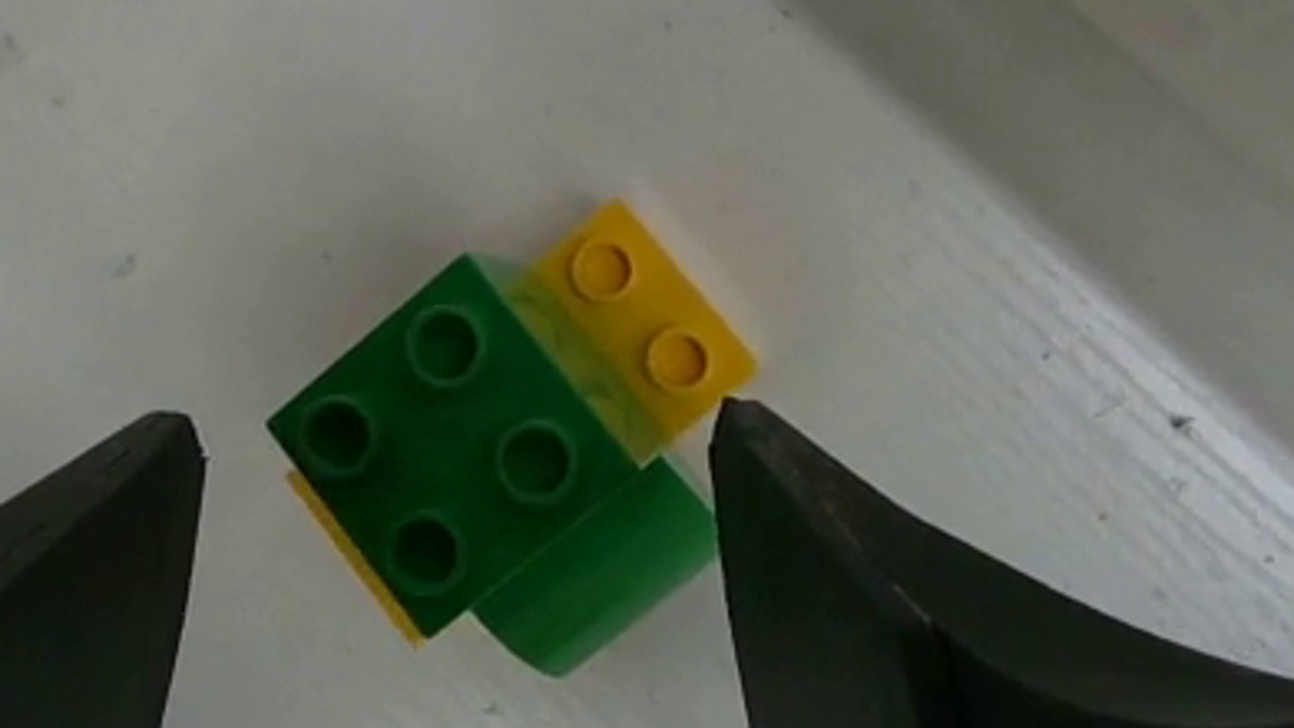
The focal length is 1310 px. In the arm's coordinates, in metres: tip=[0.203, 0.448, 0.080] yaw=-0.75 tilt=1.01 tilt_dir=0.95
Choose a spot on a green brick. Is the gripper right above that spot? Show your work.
Green brick: at (445, 438)
Where the gripper would land: (453, 436)
Error right in the image ~ 0.000 m
Error up in the image ~ 0.000 m
Image right, in the arm's axes = (cos(yaw), sin(yaw)) = (cos(-0.75), sin(-0.75)) = (0.732, -0.682)
Image up, in the arm's axes = (-sin(yaw), cos(yaw)) = (0.682, 0.732)
Move = error right * image right + error up * image up = 0.000 * (0.732, -0.682) + 0.000 * (0.682, 0.732) = (0.000, 0.000) m
Target = tip + move = (0.203, 0.448) + (0.000, 0.000) = (0.203, 0.448) m
Distance to move = sqrt(0.000**2 + 0.000**2) = 0.000 m
Lined up (within 0.02 m)? 0.000 < 0.02, so yes
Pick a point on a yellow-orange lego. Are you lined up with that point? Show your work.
Yellow-orange lego: at (613, 276)
Where the gripper would land: (453, 436)
Error right in the image ~ 0.014 m
Error up in the image ~ 0.021 m
Image right, in the arm's axes = (cos(yaw), sin(yaw)) = (cos(-0.75), sin(-0.75)) = (0.732, -0.682)
Image up, in the arm's axes = (-sin(yaw), cos(yaw)) = (0.682, 0.732)
Move = error right * image right + error up * image up = 0.014 * (0.732, -0.682) + 0.021 * (0.682, 0.732) = (0.025, 0.006) m
Target = tip + move = (0.203, 0.448) + (0.025, 0.006) = (0.228, 0.454) m
Distance to move = sqrt(0.025**2 + 0.006**2) = 0.026 m
Lined up (within 0.02 m)? 0.026 >= 0.02, so no
